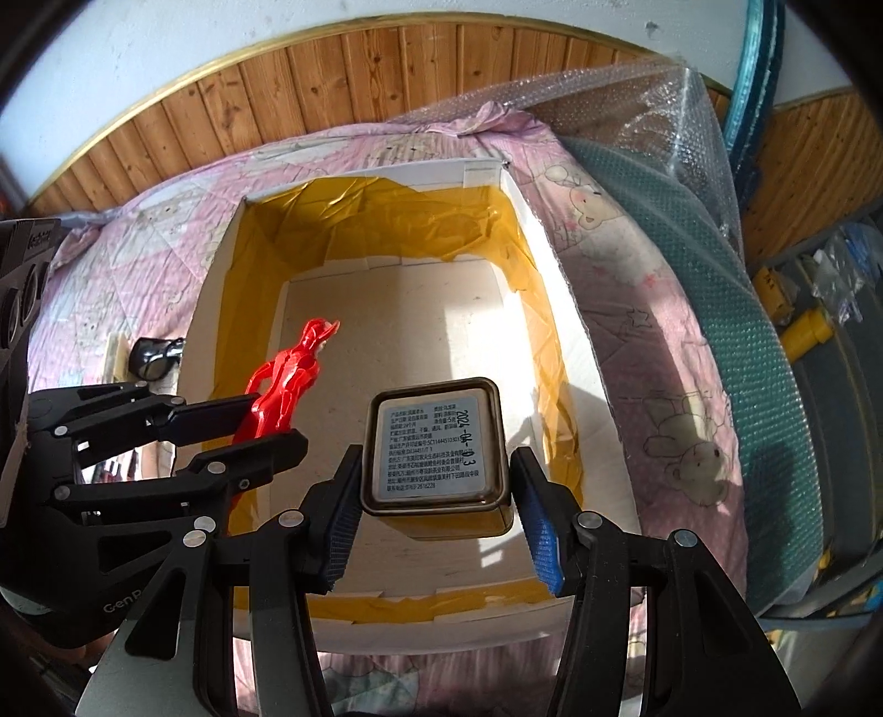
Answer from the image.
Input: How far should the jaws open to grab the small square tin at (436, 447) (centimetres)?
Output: 4.6 centimeters
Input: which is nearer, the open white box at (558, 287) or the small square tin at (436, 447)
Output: the small square tin
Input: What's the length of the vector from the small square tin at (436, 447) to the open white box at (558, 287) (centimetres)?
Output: 12.1 centimeters
